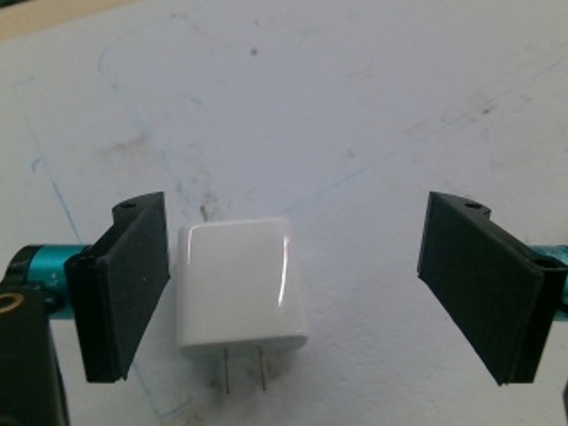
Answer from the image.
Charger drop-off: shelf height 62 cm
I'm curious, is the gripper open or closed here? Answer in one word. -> Open
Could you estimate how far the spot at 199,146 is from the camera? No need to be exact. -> 21 centimeters.
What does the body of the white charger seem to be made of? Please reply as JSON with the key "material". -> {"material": "plastic"}
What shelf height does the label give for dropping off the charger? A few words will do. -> 62 cm shelf height
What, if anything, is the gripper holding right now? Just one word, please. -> Nothing
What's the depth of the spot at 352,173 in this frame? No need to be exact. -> 21 centimeters.
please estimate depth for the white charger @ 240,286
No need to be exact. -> 14 centimeters.
